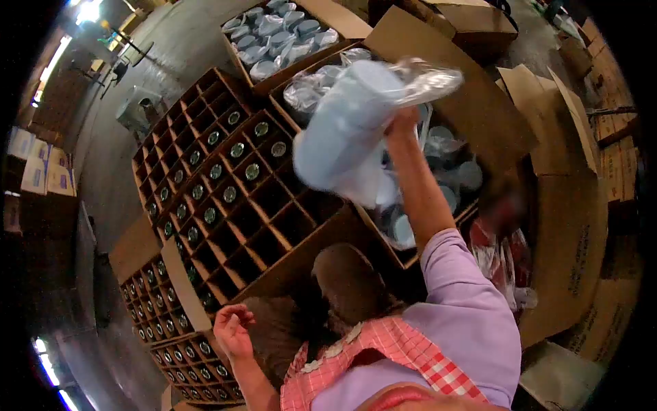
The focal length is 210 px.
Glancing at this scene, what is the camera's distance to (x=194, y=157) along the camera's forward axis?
0.70 m

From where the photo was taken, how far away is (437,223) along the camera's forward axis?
12.96 inches

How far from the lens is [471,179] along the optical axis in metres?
0.53

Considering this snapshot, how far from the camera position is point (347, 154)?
37.3cm

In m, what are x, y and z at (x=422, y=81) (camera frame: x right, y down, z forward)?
(0.151, -0.195, 0.262)

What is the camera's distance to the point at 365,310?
1.297 feet

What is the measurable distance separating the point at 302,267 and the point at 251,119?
53.8cm

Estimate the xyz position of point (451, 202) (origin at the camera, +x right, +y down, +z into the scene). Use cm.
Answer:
(36.5, -1.4, 53.9)

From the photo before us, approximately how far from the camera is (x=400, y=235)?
0.55 m

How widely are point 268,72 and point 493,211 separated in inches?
34.75

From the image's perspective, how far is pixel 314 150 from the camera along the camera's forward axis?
1.297 ft

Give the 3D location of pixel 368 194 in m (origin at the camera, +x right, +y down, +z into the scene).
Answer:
(0.097, -0.028, 0.465)

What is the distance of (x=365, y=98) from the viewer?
0.26 meters

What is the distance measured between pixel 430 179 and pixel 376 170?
0.13 m

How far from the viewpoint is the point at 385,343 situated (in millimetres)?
243
